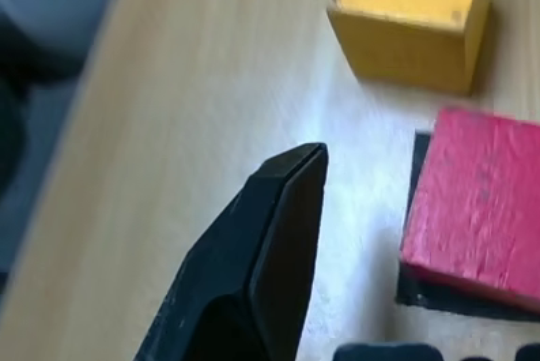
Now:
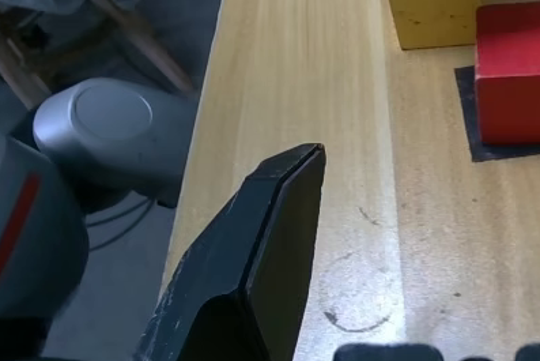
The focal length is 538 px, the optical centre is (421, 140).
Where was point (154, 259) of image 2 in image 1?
hidden
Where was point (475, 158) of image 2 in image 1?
[401, 297]
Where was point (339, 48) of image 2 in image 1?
[273, 48]
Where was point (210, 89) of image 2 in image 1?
[95, 72]
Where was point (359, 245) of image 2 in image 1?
out of view
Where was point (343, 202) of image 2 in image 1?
hidden
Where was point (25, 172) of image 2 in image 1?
out of view
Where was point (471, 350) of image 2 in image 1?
out of view
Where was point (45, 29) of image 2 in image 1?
out of view
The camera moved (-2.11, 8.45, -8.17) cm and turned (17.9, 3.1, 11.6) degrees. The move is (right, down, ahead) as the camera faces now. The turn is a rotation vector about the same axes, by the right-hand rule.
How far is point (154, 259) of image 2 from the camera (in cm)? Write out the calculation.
Match in image 1: hidden, so can't triangulate
Estimated depth ≈ 116.6 cm
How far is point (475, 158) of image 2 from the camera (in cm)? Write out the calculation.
Match in image 1: (401, 297)
Lens distortion: small
Corrected for the turn = (401, 297) rotated by (-17.9, -3.1, -11.6) degrees = (422, 509)
Shift in y = 509 − 158 = 351 px
Pixels from centre = 509 − 140 = 369 px
Depth = (focal length × move down − pixels from centre × move ahead) ÷ shift = (538 × 8.45 − 369 × (-8.17)) ÷ 351 = (4546.1 − (-3014.73)) ÷ 351 = 7560.83 ÷ 351 = 21.5 cm
